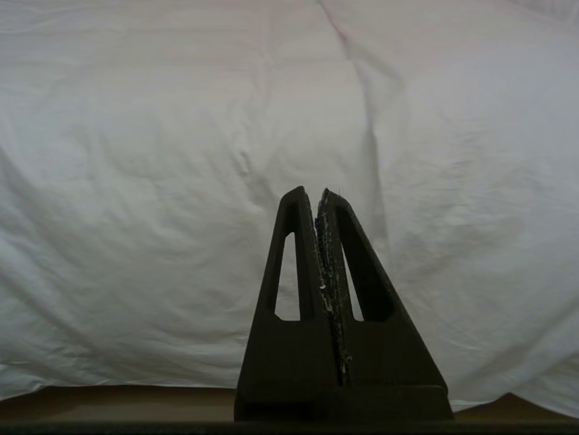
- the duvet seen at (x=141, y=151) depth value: 498 mm
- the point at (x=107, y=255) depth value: 498 mm
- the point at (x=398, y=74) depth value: 511 mm
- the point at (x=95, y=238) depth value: 492 mm
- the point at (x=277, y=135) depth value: 498 mm
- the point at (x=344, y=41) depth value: 720 mm
